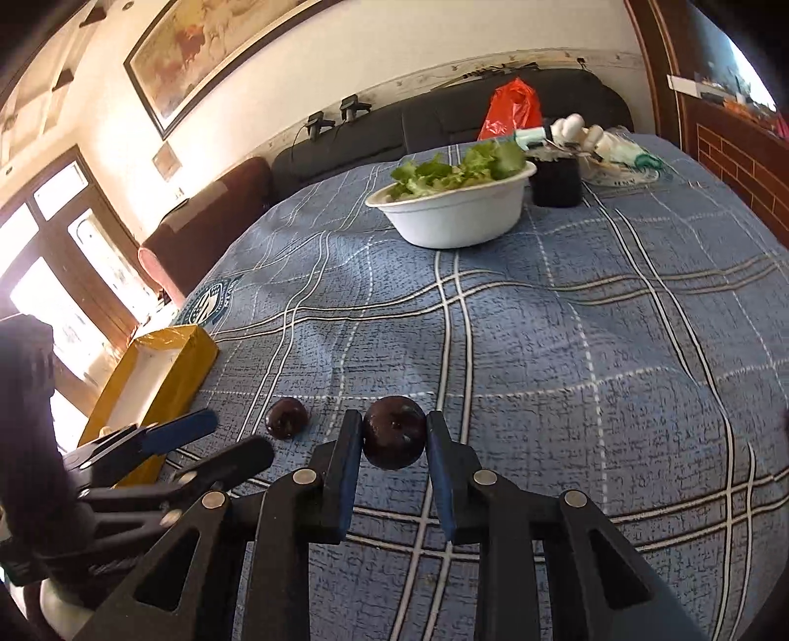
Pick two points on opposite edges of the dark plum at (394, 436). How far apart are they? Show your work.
Actual size ~ 2.9 cm
Edge pixels: (394, 395), (394, 470)
Size in the image = 470 - 395 = 75 px
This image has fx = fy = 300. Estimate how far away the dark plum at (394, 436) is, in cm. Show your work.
Distance = focal length * actual size / size in the image = 300 * 2.9 / 75 = 11.6 cm
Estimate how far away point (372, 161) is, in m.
1.269
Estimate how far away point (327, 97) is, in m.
1.247
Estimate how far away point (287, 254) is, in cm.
40.2
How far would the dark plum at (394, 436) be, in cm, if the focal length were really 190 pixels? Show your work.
Distance = focal length * actual size / size in the image = 190 * 2.9 / 75 = 7.3 cm
